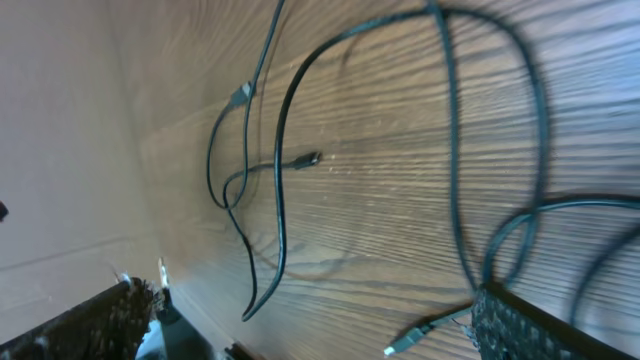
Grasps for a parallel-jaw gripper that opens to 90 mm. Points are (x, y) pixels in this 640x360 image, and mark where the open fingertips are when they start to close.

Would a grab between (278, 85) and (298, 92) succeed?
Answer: No

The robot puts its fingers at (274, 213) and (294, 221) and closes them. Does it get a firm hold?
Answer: Yes

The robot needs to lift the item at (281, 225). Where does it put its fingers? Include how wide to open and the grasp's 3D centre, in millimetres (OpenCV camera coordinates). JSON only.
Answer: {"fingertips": [[274, 187], [291, 199]], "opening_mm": 30, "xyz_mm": [-34, 15, 319]}

